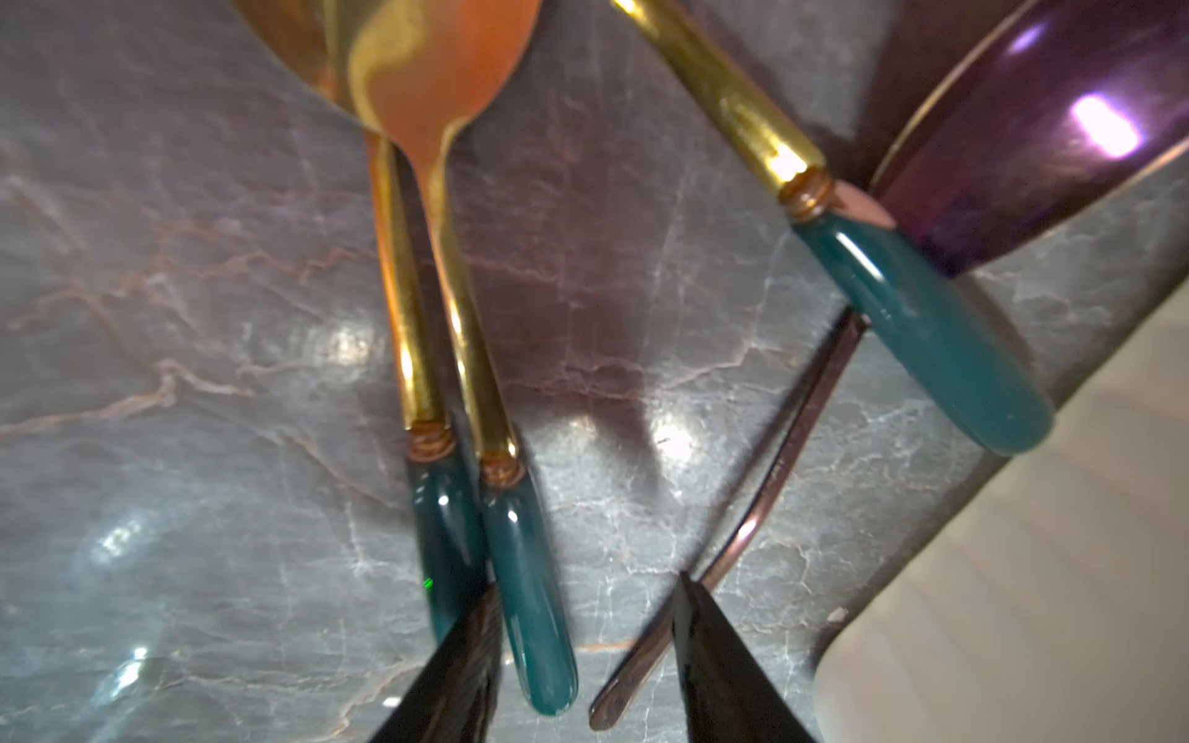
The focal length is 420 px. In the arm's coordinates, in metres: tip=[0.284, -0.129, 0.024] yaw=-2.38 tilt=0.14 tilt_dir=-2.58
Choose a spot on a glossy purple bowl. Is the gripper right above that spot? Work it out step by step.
Glossy purple bowl: at (1059, 112)
Where the gripper would land: (583, 551)
Offset right in the image ≈ 0.058 m
Offset up in the image ≈ 0.091 m
Image right, in the arm's axes = (cos(yaw), sin(yaw)) = (cos(-2.38), sin(-2.38)) = (-0.724, -0.690)
Image up, in the arm's axes = (-sin(yaw), cos(yaw)) = (0.690, -0.724)
Move = offset right × image right + offset up × image up = 0.058 × (-0.724, -0.690) + 0.091 × (0.690, -0.724) = (0.021, -0.106) m
Target = tip + move = (0.284, -0.129) + (0.021, -0.106) = (0.305, -0.235) m
Distance to move = √(0.021² + (-0.106)²) = 0.108 m
Lined up (within 0.02 m)? 0.108 ≥ 0.02, so no
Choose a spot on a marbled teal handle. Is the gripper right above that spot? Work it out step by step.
Marbled teal handle: at (935, 331)
Where the gripper would land: (583, 551)
Offset right in the image ≈ 0.060 m
Offset up in the image ≈ 0.060 m
Image right, in the arm's axes = (cos(yaw), sin(yaw)) = (cos(-2.38), sin(-2.38)) = (-0.724, -0.690)
Image up, in the arm's axes = (-sin(yaw), cos(yaw)) = (0.690, -0.724)
Move = offset right × image right + offset up × image up = 0.060 × (-0.724, -0.690) + 0.060 × (0.690, -0.724) = (-0.002, -0.085) m
Target = tip + move = (0.284, -0.129) + (-0.002, -0.085) = (0.282, -0.214) m
Distance to move = √((-0.002)² + (-0.085)²) = 0.085 m
Lined up (within 0.02 m)? 0.085 ≥ 0.02, so no
